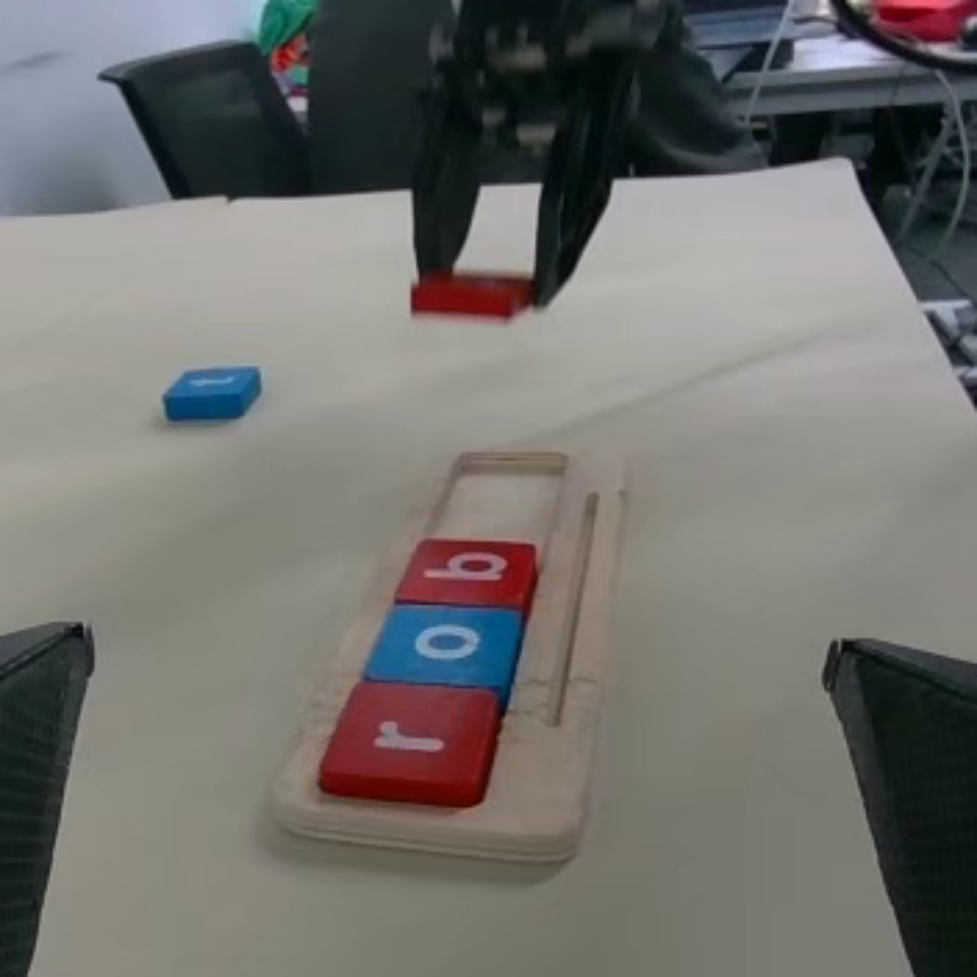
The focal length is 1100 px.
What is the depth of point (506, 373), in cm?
44.0
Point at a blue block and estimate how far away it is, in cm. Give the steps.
Location: (428, 648)
Edges: (380, 635), (514, 658)
Span in pixels = √((514 - 380)² + (658 - 635)²) = 136 px
Physical span ≈ 3.3 cm
Depth = focal length × physical span / span in pixels = 1100 × 3.3 / 136 = 26.7 cm
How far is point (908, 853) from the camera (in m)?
0.09
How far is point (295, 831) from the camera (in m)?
0.23
